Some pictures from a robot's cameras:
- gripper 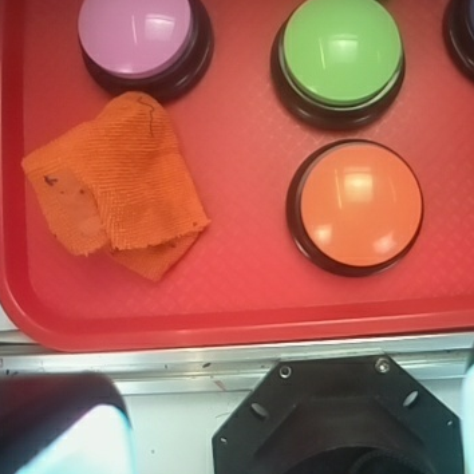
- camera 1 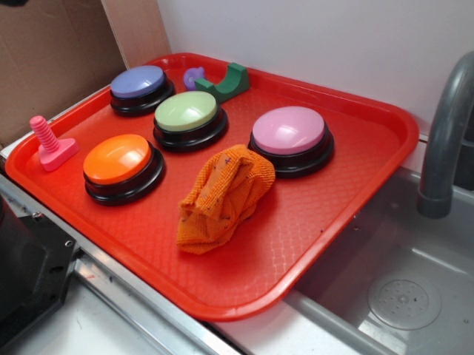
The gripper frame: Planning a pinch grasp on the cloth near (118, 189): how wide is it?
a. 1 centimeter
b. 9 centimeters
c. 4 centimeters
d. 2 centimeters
b
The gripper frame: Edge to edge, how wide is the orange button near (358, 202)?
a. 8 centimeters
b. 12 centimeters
a
